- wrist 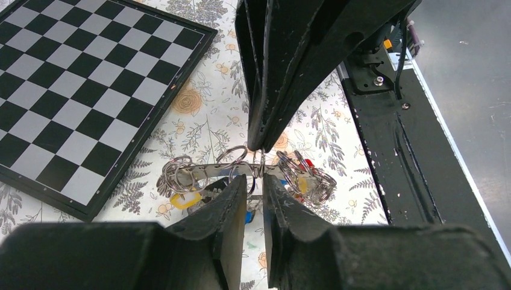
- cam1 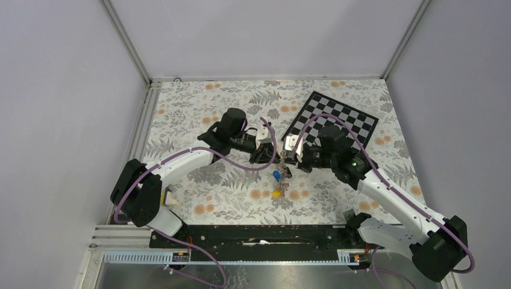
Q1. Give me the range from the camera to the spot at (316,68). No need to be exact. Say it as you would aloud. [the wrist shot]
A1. Eleven centimetres.

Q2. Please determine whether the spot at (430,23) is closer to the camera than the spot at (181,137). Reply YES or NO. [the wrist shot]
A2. NO.

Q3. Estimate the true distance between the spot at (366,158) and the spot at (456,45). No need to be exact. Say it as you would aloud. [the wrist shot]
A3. Twenty-eight centimetres.

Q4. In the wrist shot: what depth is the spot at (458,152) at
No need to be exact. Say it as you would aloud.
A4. Thirty-six centimetres.

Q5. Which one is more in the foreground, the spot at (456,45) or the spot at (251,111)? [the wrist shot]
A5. The spot at (251,111).

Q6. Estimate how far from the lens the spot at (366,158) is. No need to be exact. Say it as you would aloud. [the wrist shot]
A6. Thirty-five centimetres.

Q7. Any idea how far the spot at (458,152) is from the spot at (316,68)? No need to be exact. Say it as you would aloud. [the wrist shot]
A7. Thirty-six centimetres.

